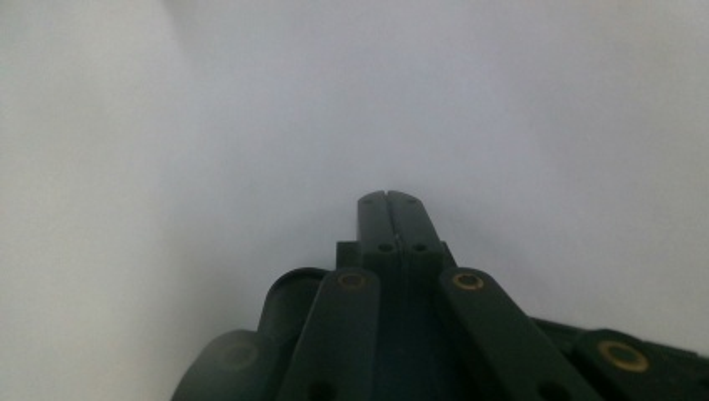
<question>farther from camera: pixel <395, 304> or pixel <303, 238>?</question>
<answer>Pixel <303, 238>.</answer>
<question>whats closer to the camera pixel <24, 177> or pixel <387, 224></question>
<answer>Pixel <387, 224>.</answer>
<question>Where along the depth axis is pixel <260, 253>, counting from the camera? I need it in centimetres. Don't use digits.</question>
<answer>Twelve centimetres.</answer>
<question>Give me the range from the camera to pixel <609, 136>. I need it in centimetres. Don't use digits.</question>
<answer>Eleven centimetres.</answer>
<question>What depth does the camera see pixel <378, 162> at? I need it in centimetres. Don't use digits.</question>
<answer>Twelve centimetres.</answer>
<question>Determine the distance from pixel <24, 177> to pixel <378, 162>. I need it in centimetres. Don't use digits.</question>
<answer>Fourteen centimetres.</answer>
